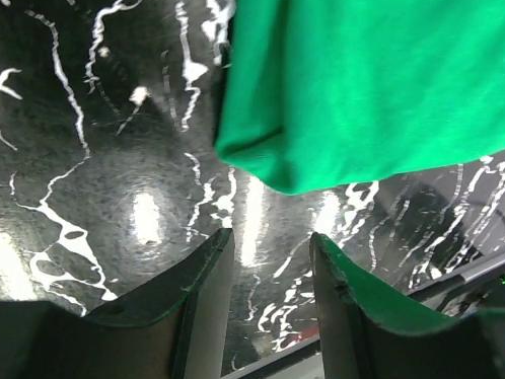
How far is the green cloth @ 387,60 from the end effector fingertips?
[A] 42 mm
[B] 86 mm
B
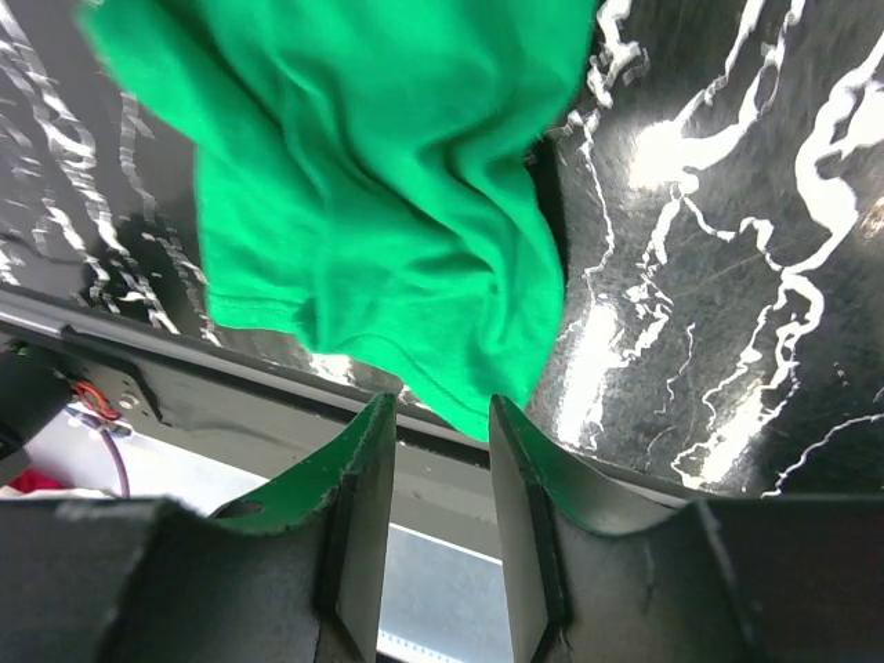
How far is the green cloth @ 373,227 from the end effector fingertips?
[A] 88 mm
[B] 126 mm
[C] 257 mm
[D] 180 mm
A
